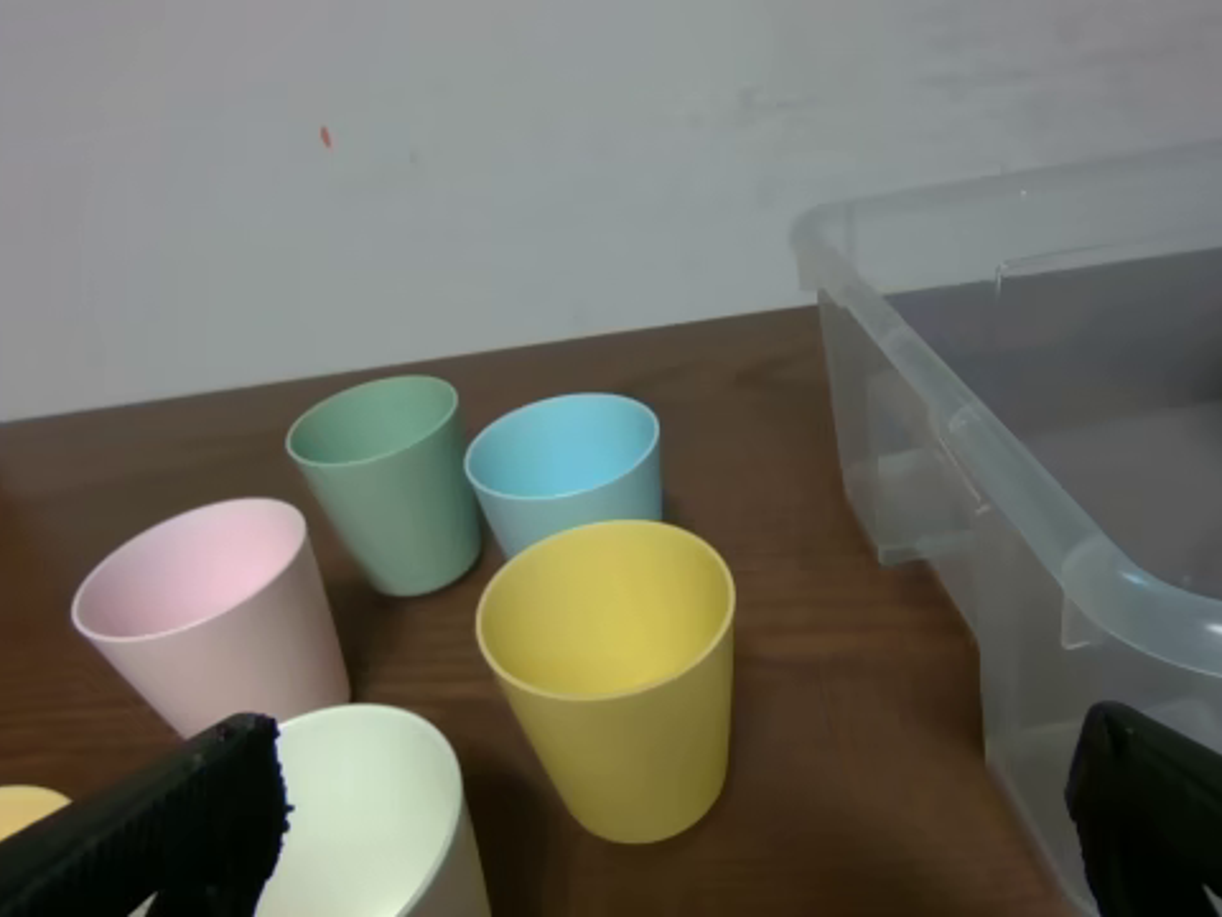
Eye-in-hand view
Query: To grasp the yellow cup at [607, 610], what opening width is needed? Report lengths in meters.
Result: 0.068 meters wide.
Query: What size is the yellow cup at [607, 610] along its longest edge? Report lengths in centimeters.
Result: around 9.9 centimeters
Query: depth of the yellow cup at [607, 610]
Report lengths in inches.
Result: Around 11.2 inches.
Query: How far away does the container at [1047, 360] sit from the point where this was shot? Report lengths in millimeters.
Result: Roughly 396 millimeters.
